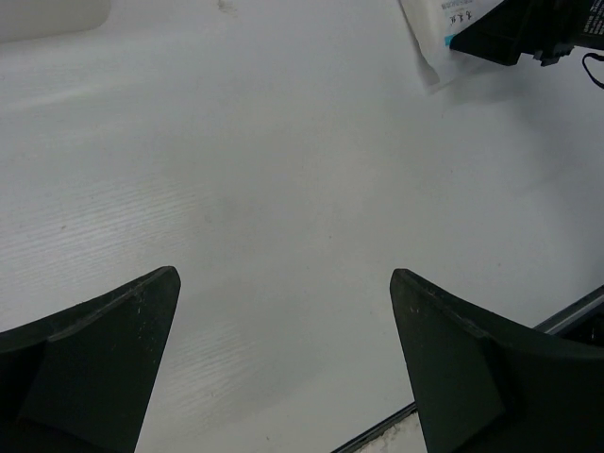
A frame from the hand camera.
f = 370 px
**Question:** Estimate the distance from the camera to pixel (x=208, y=341).
**Answer:** Seen from the camera, pixel (x=208, y=341) lies at a depth of 0.315 m.

**Question:** Is pixel (x=276, y=230) farther from the camera than pixel (x=478, y=14), or is it the other way around?
**Answer:** Comparing pixel (x=478, y=14) and pixel (x=276, y=230), the more distant object is pixel (x=478, y=14).

**Question:** What distance separates pixel (x=205, y=371) from the camera?
**Answer:** The range from the camera to pixel (x=205, y=371) is 0.311 m.

**Question:** Please verify whether the lens is less than 0.7 m from pixel (x=410, y=156).
**Answer:** Yes

**Question:** Which of pixel (x=486, y=40) or pixel (x=224, y=339) is the shorter distance from the camera?
**Answer:** Of pixel (x=486, y=40) and pixel (x=224, y=339), the shallower in depth is pixel (x=224, y=339).

